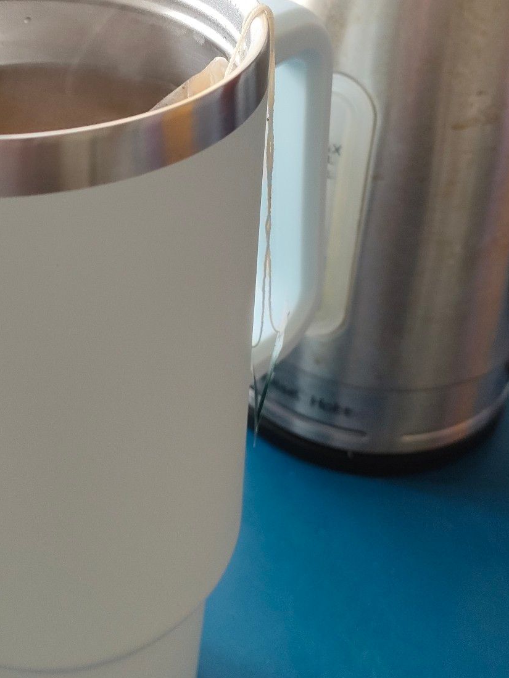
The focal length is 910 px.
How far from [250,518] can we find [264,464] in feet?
0.15

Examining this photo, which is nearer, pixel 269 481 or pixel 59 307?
pixel 59 307

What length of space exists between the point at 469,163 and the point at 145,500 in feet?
0.84

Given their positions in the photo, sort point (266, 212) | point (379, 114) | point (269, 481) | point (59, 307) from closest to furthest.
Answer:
point (59, 307) → point (266, 212) → point (379, 114) → point (269, 481)

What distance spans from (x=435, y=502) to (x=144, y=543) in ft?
0.99

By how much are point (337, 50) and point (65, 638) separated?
31 centimetres

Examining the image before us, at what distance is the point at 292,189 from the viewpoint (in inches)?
16.2

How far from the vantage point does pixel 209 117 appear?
0.79 feet

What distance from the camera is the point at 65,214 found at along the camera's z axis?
0.75 ft

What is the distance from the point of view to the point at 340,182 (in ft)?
1.60

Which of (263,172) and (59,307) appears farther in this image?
(263,172)

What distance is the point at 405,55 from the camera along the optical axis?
0.44 m

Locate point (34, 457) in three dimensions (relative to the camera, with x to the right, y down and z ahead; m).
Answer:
(-0.07, 0.04, 0.28)

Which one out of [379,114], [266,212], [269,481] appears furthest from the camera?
[269,481]

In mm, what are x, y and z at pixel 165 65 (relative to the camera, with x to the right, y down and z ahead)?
(-33, -101, 328)

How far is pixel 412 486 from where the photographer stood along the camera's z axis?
23.2 inches

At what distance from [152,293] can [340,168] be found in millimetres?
250

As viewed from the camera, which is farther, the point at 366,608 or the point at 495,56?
the point at 366,608

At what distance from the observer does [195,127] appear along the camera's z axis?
24cm

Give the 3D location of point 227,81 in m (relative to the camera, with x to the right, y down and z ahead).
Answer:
(-0.01, -0.07, 0.24)

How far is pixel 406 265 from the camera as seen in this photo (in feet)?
1.64

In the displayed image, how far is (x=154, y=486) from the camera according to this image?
31cm

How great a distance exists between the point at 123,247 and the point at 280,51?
0.41 feet
